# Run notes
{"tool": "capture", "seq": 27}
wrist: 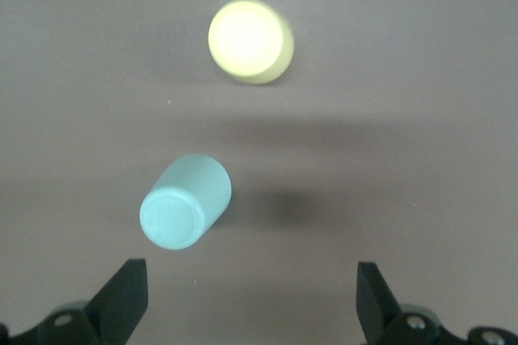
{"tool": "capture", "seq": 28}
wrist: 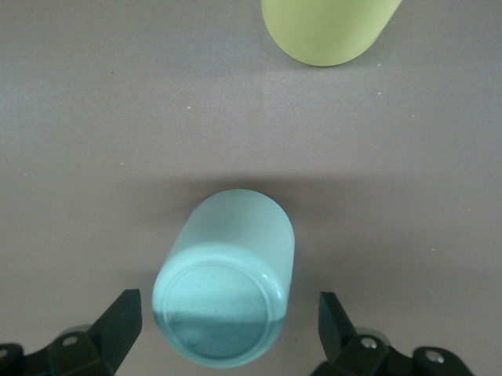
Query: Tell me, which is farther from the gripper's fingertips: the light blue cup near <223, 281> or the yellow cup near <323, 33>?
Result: the yellow cup
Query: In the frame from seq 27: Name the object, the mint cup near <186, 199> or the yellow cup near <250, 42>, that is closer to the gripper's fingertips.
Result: the mint cup
